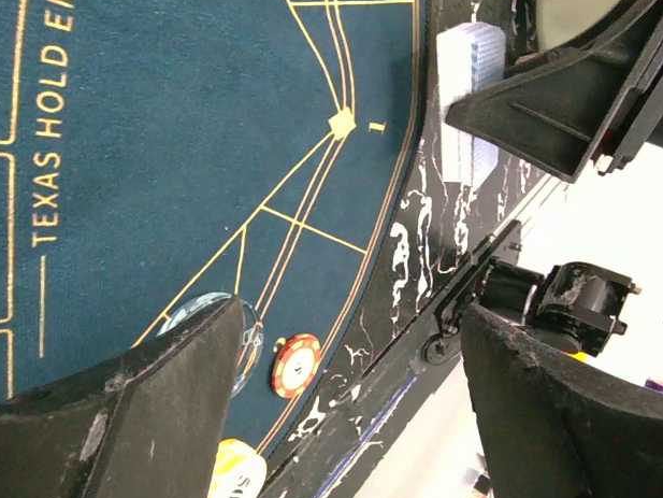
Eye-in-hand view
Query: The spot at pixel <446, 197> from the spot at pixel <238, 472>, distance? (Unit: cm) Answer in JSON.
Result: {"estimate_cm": 27.9}
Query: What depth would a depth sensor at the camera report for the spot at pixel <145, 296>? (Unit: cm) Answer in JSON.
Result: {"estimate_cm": 20.9}
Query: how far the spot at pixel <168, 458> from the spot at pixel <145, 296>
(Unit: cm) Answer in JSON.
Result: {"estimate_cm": 12.4}
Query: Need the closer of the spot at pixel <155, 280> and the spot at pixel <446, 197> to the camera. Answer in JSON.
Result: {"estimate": "spot at pixel <155, 280>"}
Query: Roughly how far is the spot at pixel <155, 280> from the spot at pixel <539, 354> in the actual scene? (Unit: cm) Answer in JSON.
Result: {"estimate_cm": 16.7}
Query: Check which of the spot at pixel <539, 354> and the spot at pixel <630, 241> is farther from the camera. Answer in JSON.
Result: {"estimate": "spot at pixel <630, 241>"}
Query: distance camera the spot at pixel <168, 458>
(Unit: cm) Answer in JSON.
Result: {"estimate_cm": 9.6}
